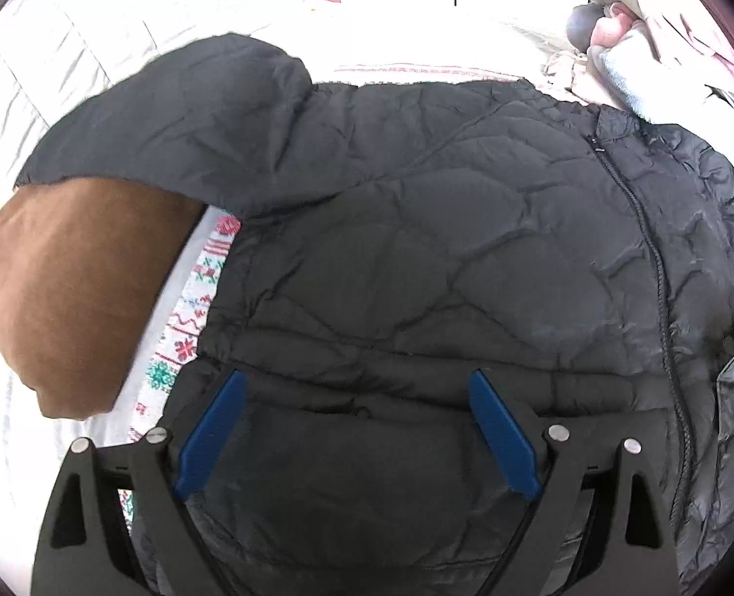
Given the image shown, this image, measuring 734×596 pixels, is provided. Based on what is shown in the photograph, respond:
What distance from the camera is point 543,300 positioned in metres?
0.121

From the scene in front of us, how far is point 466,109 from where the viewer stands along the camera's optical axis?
8.28 inches

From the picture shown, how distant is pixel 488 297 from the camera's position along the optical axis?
0.413 ft

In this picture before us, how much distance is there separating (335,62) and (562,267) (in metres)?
0.440

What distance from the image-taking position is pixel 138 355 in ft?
0.523

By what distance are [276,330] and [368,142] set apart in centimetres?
13.7

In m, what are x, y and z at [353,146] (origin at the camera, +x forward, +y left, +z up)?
(0.182, 0.008, 0.100)

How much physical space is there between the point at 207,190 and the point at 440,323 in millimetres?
145

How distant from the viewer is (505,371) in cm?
11.0

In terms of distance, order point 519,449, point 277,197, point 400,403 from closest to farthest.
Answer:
point 519,449 → point 400,403 → point 277,197

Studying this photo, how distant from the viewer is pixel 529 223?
0.142 m

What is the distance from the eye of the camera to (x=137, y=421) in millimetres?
137

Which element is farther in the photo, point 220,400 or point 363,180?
point 363,180

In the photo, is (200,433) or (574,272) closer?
(200,433)

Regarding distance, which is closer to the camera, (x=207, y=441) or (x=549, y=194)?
(x=207, y=441)

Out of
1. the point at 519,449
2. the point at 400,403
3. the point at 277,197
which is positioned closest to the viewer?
the point at 519,449

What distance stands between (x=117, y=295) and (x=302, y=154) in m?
0.157

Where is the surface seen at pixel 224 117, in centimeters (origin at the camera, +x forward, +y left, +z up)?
(16.3, 9.6, 12.4)

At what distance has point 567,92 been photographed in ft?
0.960

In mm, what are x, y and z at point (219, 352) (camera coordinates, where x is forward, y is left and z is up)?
(132, 71, -27)

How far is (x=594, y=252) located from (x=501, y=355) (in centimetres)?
8.7

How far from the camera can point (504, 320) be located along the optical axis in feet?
0.398

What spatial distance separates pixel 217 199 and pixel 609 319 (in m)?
0.220
